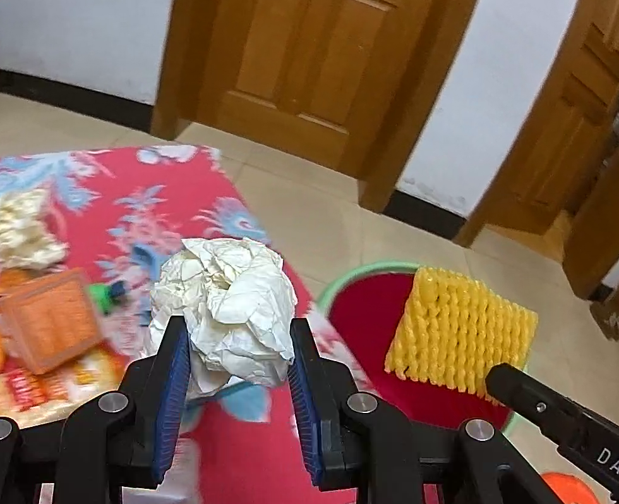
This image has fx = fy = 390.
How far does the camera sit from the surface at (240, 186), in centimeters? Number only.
137.0

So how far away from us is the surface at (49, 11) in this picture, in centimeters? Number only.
108.2

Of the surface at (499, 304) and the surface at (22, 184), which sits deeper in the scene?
surface at (22, 184)

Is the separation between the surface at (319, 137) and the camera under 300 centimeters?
Yes

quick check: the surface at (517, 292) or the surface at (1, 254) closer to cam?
surface at (1, 254)

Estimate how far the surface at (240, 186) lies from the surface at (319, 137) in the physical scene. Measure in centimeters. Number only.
44.5

